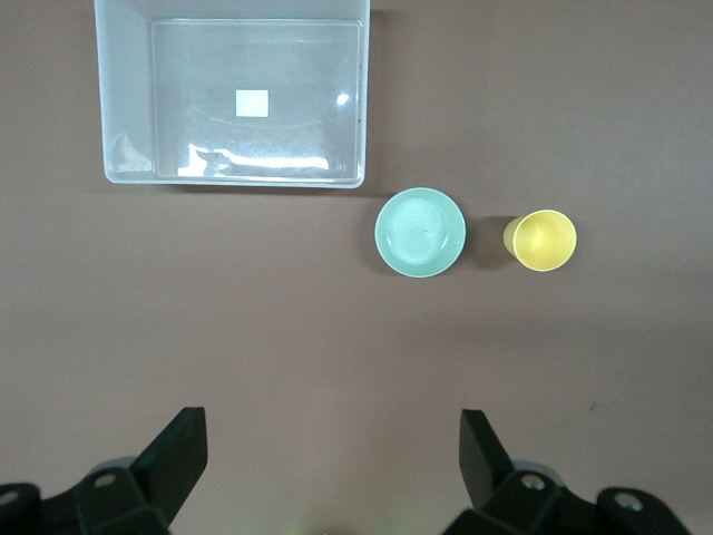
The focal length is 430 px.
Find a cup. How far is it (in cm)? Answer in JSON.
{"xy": [540, 239], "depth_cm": 57.9}
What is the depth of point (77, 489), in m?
0.102
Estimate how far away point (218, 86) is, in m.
0.599
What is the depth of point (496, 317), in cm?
63.1
